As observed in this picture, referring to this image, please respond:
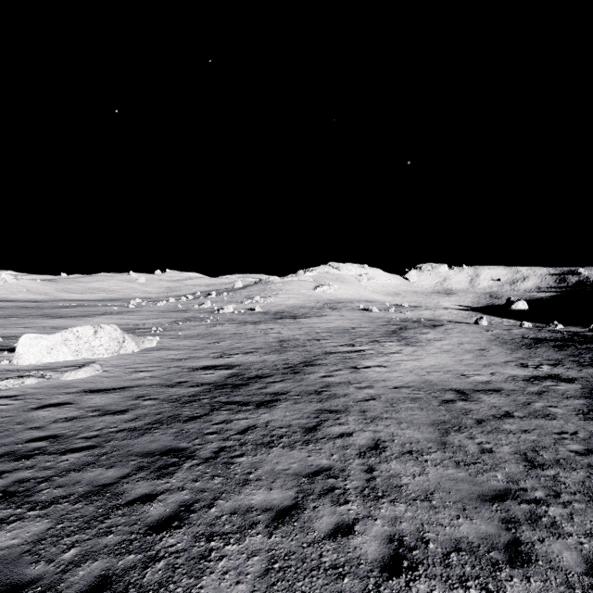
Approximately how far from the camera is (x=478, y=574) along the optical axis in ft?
15.3

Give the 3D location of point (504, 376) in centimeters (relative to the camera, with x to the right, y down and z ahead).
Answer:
(1218, 469, 1736)

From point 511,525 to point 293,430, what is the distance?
589cm

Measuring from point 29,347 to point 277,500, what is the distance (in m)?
18.7

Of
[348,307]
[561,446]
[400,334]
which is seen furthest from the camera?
[348,307]

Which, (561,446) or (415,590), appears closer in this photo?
(415,590)

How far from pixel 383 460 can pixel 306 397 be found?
5415 millimetres

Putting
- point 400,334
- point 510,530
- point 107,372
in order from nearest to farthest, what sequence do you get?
point 510,530
point 107,372
point 400,334

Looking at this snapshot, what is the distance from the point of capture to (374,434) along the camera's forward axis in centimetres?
971

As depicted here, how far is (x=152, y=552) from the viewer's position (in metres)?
4.92

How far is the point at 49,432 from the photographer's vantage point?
9352 millimetres

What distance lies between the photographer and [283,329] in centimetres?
3497

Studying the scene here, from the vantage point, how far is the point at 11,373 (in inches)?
604

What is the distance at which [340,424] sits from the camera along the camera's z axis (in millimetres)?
10344

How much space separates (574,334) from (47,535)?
143 feet

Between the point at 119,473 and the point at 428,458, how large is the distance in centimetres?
805

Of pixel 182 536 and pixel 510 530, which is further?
pixel 510 530

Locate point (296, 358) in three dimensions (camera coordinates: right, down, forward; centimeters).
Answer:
(3, 444, 2134)

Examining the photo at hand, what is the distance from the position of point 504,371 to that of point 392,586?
1835cm

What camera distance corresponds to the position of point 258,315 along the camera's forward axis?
169ft

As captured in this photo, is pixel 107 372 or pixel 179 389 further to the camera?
pixel 107 372

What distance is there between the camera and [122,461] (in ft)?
25.2

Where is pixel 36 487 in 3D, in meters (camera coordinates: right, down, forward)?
(-5.77, 4.25, 6.59)
